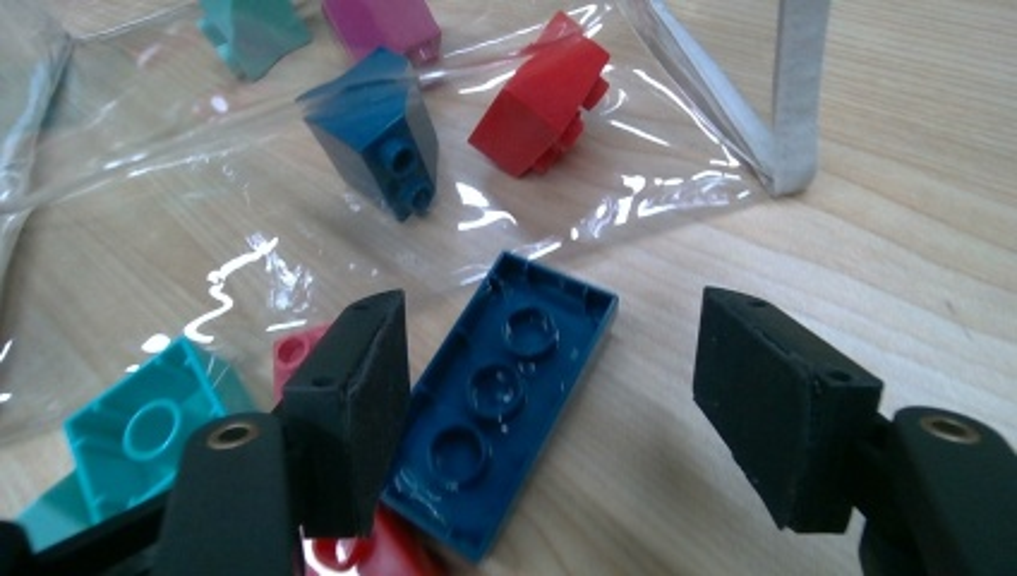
<question>Suppose this photo were printed on window glass so it reads correctly from indoors. Seen from outdoors, is the dark blue flat brick located at (509, 397) to the left or right of the teal brick located at (137, 433)?</question>
<answer>left</answer>
<question>If the picture were reflected across its vertical centre line, is the red brick located at (540, 109) then to the right or left of the teal brick located at (137, 433)?</question>
<answer>left</answer>
<question>If you slide a sheet of paper down over the printed photo from its top edge, which of the teal brick located at (137, 433) or the red brick located at (540, 109) gets hidden first?</question>
<answer>the red brick</answer>
<question>Going from the top of the image toward the bottom, which do you get to later: the red brick located at (540, 109) or the teal brick located at (137, 433)?</question>
<answer>the teal brick</answer>
